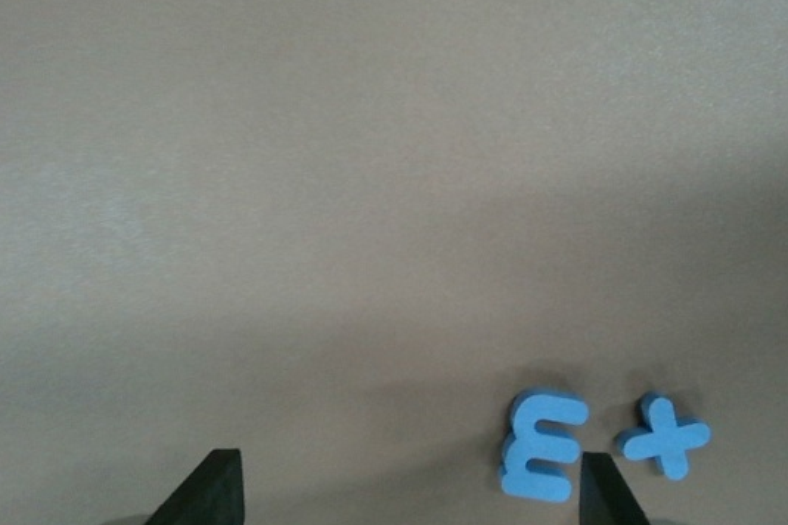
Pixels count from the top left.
The lateral offset of the small blue x-shaped letter located at (670, 435) from the gripper fingertips is 0.086 m to the right.
In the end effector frame, the vertical misalignment between the approach axis and the small blue x-shaped letter located at (670, 435) is 0.003 m up.
Measured along the approach axis, the fingertips are short of the small blue x-shaped letter located at (670, 435) by 0.030 m.
